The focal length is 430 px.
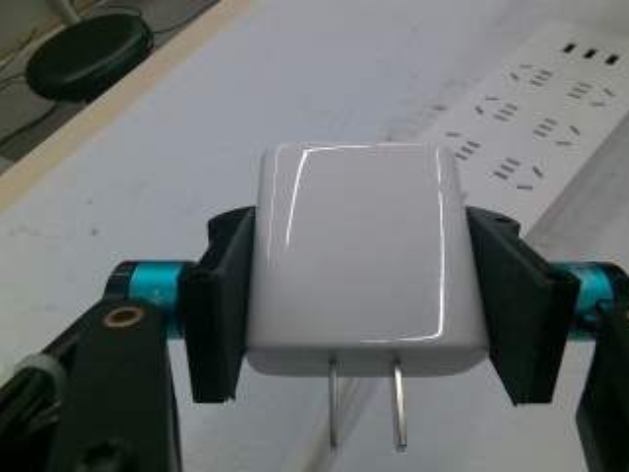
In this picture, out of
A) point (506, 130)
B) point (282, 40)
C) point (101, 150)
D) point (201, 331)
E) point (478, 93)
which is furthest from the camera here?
point (282, 40)

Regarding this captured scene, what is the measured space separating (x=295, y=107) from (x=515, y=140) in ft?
0.574

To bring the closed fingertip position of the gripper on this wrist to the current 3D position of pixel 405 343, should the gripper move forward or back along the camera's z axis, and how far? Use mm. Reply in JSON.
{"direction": "back", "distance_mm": 39}

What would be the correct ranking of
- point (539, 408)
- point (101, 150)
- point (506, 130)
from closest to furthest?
point (539, 408) → point (506, 130) → point (101, 150)

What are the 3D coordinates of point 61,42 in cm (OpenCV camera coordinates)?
(-61.7, -47.3, 104.3)

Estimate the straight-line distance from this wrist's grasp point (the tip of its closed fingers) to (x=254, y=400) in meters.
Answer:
0.130

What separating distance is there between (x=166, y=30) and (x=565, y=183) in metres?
2.133

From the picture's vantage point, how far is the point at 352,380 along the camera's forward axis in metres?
0.209

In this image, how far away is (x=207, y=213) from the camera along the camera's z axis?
0.294 m

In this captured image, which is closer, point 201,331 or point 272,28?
point 201,331

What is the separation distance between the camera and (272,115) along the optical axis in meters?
0.347

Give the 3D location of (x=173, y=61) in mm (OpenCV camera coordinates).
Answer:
(-145, -180, 441)

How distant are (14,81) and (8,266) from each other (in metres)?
2.051

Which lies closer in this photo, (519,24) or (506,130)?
(506,130)

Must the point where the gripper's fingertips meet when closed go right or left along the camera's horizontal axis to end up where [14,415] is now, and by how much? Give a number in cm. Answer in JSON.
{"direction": "left", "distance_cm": 5.3}

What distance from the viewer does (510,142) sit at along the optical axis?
0.245 m

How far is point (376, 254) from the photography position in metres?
0.080

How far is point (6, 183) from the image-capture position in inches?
14.55

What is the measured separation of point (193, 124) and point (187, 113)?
2.0 centimetres

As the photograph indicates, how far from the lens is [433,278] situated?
78 mm

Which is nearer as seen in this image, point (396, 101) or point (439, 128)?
point (439, 128)

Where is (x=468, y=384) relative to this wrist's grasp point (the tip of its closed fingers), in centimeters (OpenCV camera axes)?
(6.1, 6.2, 8.5)

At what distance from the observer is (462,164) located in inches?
9.51

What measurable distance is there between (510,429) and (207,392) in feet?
0.525

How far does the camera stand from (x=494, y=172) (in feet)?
0.767

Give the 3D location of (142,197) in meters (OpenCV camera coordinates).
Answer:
(-0.126, -0.028, 0.314)

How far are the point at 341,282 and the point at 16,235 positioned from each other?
0.324 metres
